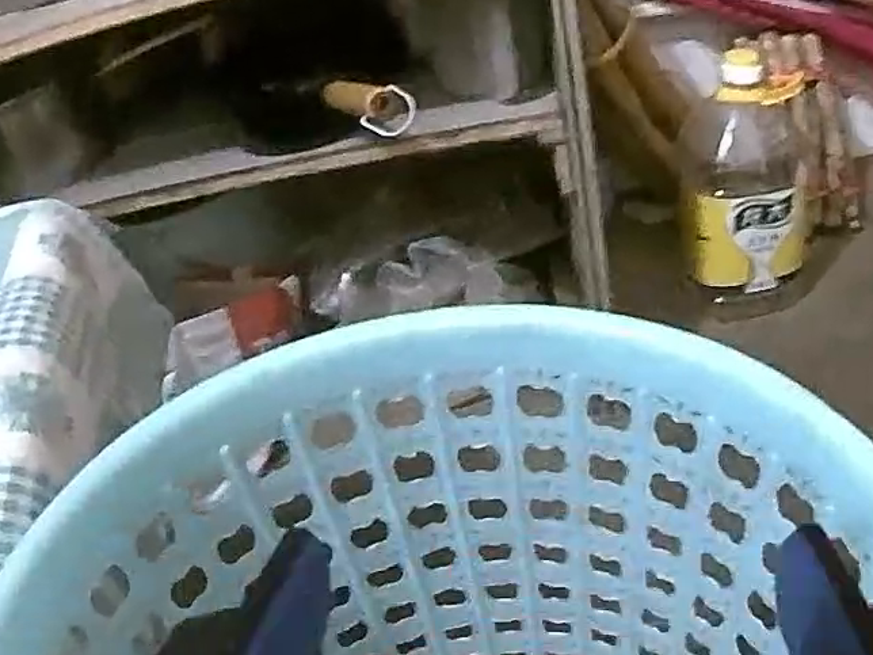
Nearer to camera: the light blue basket seen at (546, 499), or the bottle seen at (743, 186)? The light blue basket
Tell me the width of the bottle seen at (743, 186) in the real world. Use millimetres. 154 mm
Report the longest visible dimension of the bottle seen at (743, 186). Use millimetres. 331 mm
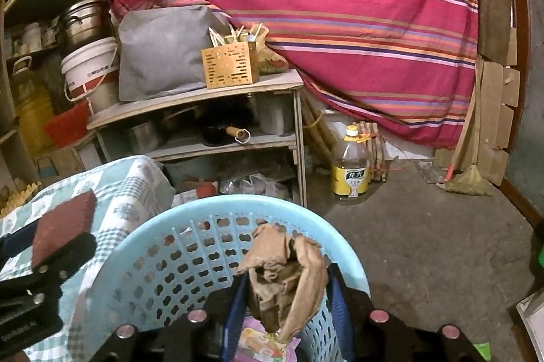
Nearer to camera: the light blue perforated basket seen at (182, 256), or the bottle seen at (351, 156)? The light blue perforated basket
